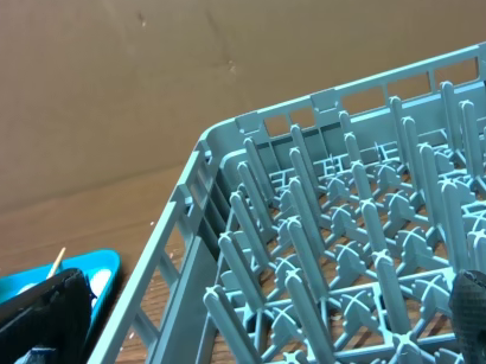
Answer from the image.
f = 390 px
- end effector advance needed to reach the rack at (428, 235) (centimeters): 18.4
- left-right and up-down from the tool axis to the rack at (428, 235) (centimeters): right: 12.8, down: 12.3
